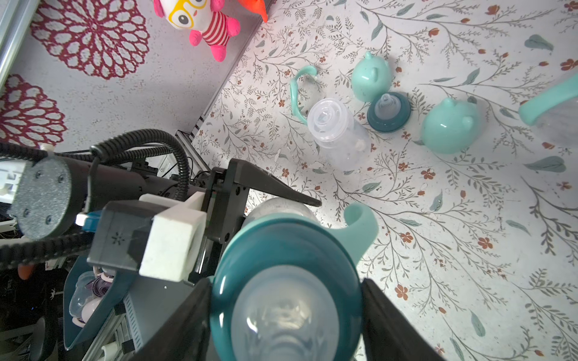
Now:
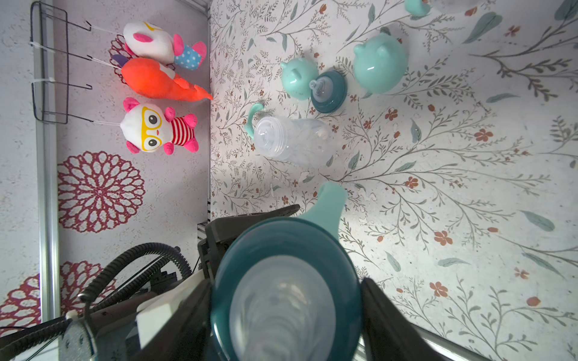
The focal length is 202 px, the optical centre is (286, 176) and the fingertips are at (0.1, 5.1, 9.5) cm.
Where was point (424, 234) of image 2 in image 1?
[390, 280]
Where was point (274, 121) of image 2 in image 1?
[342, 110]
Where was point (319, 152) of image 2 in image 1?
[344, 157]
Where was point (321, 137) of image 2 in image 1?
[357, 147]
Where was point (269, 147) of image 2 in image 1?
[323, 130]
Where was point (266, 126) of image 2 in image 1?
[333, 109]
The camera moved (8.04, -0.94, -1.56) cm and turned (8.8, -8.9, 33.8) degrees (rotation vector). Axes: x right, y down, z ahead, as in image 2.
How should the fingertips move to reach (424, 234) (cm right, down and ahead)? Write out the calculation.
Match in image 1: (390, 280)
Lens distortion: small, but non-square pixels can throw off triangulation
Depth ≈ 27.0 cm
Right of the camera ≈ 18.5 cm
Down from the camera ≈ 7.2 cm
From the fingertips = (right, down, depth) - fingertips = (18.5, 7.2, 27.0) - (0.1, 5.1, 9.5) = (18.4, 2.1, 17.5) cm
Between the fingers? no
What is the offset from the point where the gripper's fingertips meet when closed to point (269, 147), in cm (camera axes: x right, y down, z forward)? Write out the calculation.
Match in image 1: (323, 130)
Lens distortion: small
Corrected for the turn = (323, 130) rotated by (-8.8, 8.9, -33.8) degrees = (330, 138)
Disparity in x = 330 - 269 = 61 px
Pixels from centre = 330 - 286 = 44 px
Depth = (focal length × move right - pixels from centre × move ahead) / disparity = (202 × 8.04 - 44 × (-1.56)) / 61 = (1624.08 - (-68.64)) / 61 = 1692.72 / 61 = 27.7 cm
Right of the camera ≈ -2.3 cm
Down from the camera ≈ -3.8 cm
From the fingertips = (right, down, depth) - fingertips = (-2.3, -3.8, 27.7) - (0.1, 5.1, 9.5) = (-2.4, -8.9, 18.2) cm
Between the fingers? no
